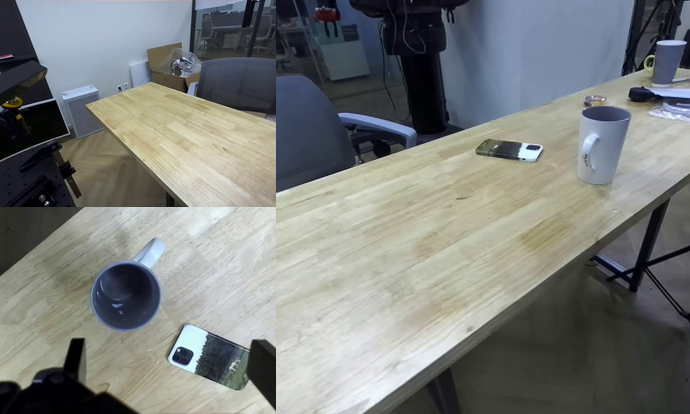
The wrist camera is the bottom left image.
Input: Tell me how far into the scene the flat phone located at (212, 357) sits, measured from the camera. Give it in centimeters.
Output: The depth is 52.2 cm.
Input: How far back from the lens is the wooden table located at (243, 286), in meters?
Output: Approximately 0.508 m.
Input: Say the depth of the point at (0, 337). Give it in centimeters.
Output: Depth: 47.6 cm.
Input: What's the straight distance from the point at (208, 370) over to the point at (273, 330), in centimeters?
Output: Looks like 12.8 cm.
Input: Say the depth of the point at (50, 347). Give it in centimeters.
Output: Its depth is about 49.1 cm.
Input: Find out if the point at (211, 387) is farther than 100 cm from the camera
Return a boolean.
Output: False
